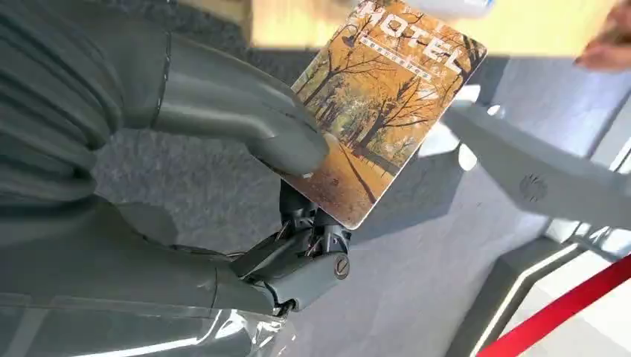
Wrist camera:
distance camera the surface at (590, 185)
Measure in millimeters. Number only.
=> 810
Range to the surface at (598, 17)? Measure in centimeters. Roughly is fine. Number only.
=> 35
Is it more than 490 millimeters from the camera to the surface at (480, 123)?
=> Yes.
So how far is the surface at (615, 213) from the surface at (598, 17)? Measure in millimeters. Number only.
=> 642
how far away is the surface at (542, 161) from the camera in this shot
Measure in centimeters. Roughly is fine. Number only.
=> 90
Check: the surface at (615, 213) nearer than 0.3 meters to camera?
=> No.
